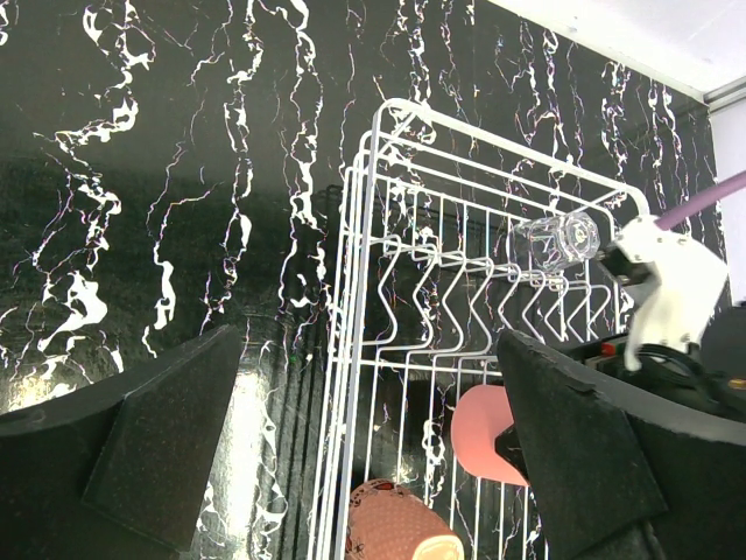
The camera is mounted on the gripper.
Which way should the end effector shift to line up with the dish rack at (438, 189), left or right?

Pretty sure it's right.

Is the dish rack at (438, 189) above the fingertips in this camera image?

Yes.

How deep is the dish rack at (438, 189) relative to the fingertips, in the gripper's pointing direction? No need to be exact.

31 cm along the approach axis.

